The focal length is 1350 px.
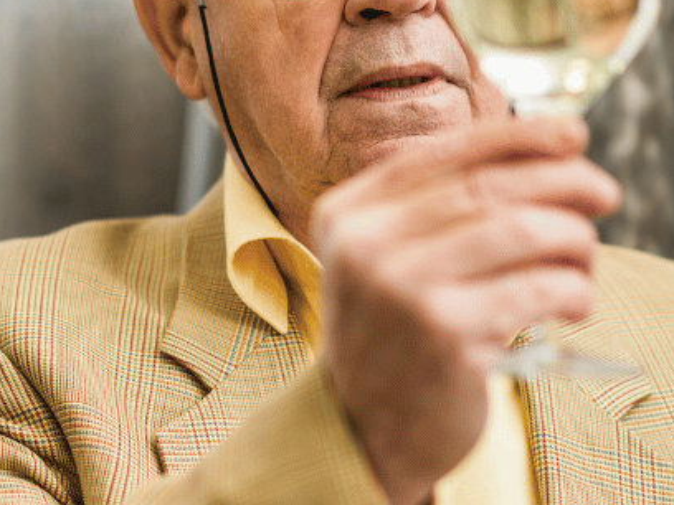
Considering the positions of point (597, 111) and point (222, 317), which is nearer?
point (222, 317)

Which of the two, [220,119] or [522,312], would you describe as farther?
[220,119]

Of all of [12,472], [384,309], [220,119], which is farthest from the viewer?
[220,119]

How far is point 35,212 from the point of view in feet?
6.64

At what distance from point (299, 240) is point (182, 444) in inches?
10.1

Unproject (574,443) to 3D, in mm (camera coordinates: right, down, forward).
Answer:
(188, 153, 1122)

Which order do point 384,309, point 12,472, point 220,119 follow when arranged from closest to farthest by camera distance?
point 384,309
point 12,472
point 220,119

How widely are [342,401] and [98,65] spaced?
4.75 ft

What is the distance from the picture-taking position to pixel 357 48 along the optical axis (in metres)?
1.10

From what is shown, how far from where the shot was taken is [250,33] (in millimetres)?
1176

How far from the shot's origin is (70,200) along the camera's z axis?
6.63 ft

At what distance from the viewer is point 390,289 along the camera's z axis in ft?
1.95

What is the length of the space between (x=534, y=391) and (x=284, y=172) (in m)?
0.28

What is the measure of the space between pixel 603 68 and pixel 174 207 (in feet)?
4.63

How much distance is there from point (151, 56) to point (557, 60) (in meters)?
1.46

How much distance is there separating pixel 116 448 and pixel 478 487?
29 centimetres

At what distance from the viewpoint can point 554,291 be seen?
62 cm

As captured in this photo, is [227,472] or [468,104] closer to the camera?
[227,472]

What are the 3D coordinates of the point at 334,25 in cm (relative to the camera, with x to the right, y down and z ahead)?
(0, -19, 112)

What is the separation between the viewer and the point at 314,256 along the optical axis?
1.19 meters

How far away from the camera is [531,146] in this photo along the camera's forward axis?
60 centimetres

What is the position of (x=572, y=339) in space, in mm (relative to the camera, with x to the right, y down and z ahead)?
(201, 75, 1211)

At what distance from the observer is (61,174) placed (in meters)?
2.02
